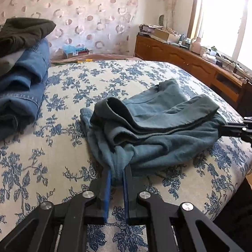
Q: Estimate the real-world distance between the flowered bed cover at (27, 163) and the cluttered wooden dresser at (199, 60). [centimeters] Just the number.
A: 164.5
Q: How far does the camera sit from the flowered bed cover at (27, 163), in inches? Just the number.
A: 5.2
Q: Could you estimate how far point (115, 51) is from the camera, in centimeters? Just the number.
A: 203.5
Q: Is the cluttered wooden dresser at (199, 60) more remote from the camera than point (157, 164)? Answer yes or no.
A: Yes
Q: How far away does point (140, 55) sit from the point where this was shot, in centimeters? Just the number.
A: 211.3
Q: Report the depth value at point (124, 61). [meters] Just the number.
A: 0.450
